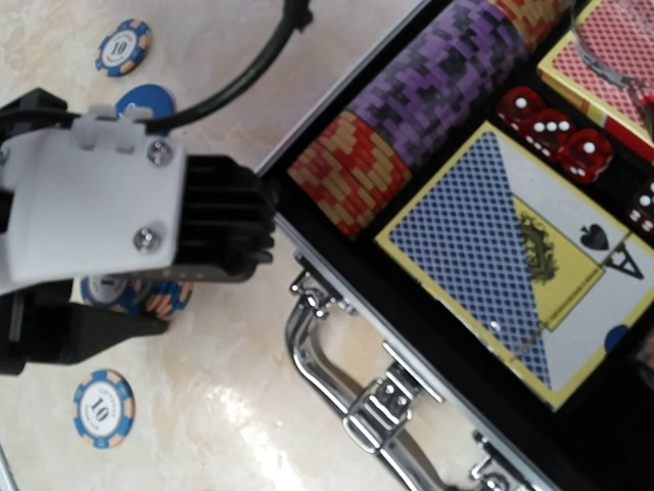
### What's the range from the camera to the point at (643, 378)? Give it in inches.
roughly 6.1 inches

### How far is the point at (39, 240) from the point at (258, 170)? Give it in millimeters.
roughly 105 millimeters

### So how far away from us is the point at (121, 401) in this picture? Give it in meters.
roughly 0.244 meters

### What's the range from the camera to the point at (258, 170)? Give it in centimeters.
roughly 21.4 centimeters

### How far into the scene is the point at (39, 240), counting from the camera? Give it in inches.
roughly 4.9 inches

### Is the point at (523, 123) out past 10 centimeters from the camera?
yes

